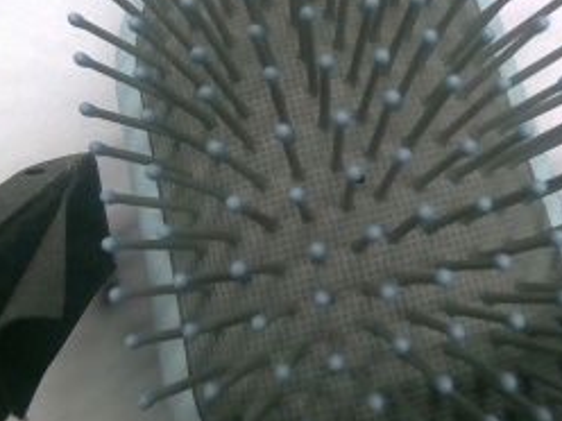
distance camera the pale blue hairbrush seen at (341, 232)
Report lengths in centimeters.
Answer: Roughly 7.4 centimeters
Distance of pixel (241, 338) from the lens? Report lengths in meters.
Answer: Roughly 0.072 meters
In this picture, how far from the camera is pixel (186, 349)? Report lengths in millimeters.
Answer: Roughly 72 millimeters
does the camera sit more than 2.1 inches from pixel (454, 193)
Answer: Yes
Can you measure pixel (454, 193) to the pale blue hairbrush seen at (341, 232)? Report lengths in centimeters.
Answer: Roughly 1.8 centimeters
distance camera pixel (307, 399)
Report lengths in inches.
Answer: Roughly 2.8 inches
